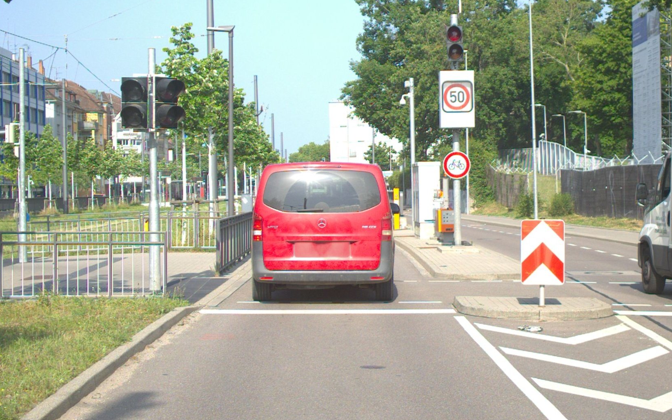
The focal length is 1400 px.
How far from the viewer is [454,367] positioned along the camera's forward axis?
1200cm

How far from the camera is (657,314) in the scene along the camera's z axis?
1699 cm

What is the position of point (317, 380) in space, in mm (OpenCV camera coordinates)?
(-152, 1349, 11146)

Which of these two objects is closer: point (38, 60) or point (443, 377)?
point (443, 377)

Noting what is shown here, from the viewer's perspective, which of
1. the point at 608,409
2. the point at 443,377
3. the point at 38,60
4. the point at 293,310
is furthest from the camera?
the point at 38,60

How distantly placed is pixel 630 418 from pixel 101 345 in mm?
5067

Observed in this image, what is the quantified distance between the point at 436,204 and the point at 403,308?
21556mm

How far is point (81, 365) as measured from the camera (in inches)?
435

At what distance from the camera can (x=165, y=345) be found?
528 inches

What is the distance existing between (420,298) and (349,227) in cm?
215

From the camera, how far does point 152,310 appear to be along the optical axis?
1637cm

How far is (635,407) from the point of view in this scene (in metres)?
9.71

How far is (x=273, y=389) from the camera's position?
34.8 ft

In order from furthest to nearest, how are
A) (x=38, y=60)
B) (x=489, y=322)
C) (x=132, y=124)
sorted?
(x=38, y=60) > (x=132, y=124) > (x=489, y=322)

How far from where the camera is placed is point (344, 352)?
1307 cm

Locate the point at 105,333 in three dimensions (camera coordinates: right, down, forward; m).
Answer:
(-2.24, 1.20, 13.66)

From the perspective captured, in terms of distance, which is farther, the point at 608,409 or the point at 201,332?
the point at 201,332

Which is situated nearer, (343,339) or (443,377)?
(443,377)

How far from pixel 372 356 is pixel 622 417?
3831 millimetres

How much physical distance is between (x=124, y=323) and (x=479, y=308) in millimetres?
4339

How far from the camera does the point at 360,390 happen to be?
10.6 m

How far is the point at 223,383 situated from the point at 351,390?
40.2 inches

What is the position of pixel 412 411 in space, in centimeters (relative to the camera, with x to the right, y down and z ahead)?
(53, 137, 959)
